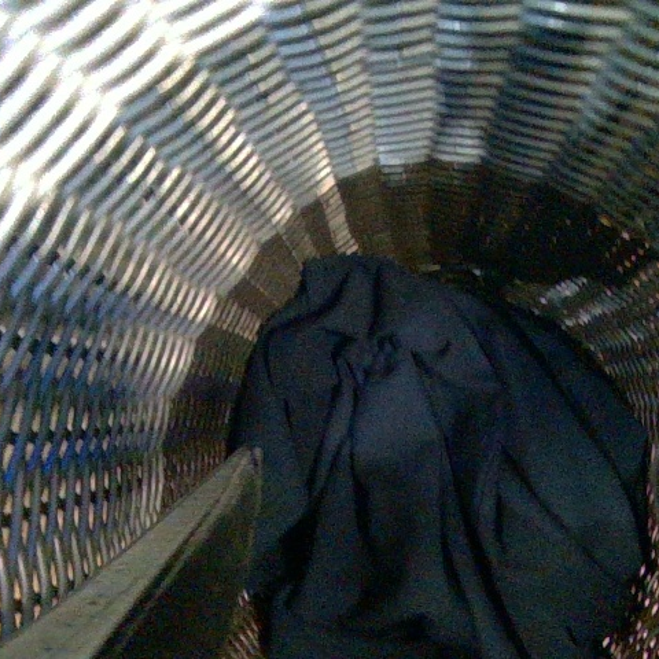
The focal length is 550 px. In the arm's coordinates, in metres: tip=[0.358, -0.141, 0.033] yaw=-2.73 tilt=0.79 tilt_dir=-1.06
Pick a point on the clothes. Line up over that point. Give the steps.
Clothes: pixel (438, 481)
Spot straight below the gripper: (445, 475)
Offset right in the picture ~ -0.003 m
Offset up in the picture ~ -0.003 m
Picture right, in the arm's axes = (cos(yaw), sin(yaw)) = (cos(-2.73), sin(-2.73)) = (-0.916, -0.400)
Picture up, in the arm's axes = (-sin(yaw), cos(yaw)) = (0.400, -0.916)
Move = offset right * picture right + offset up * picture up = -0.003 * (-0.916, -0.400) + (-0.003) * (0.400, -0.916) = (0.002, 0.004) m
Target = tip + move = (0.358, -0.141) + (0.002, 0.004) = (0.360, -0.137) m
Distance to move = sqrt(0.002**2 + 0.004**2) = 0.004 m
Already lined up (within 0.02 m)? 0.004 < 0.02, so yes
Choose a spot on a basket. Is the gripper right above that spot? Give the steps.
Basket: pixel (124, 206)
Spot straight below the gripper: (445, 475)
Offset right in the picture ~ -0.128 m
Offset up in the picture ~ 0.103 m
Picture right, in the arm's axes = (cos(yaw), sin(yaw)) = (cos(-2.73), sin(-2.73)) = (-0.916, -0.400)
Picture up, in the arm's axes = (-sin(yaw), cos(yaw)) = (0.400, -0.916)
Move = offset right * picture right + offset up * picture up = -0.128 * (-0.916, -0.400) + 0.103 * (0.400, -0.916) = (0.158, -0.043) m
Target = tip + move = (0.358, -0.141) + (0.158, -0.043) = (0.516, -0.184) m
Distance to move = sqrt(0.158**2 + (-0.043)**2) = 0.164 m
Lined up (within 0.02 m)? 0.164 >= 0.02, so no
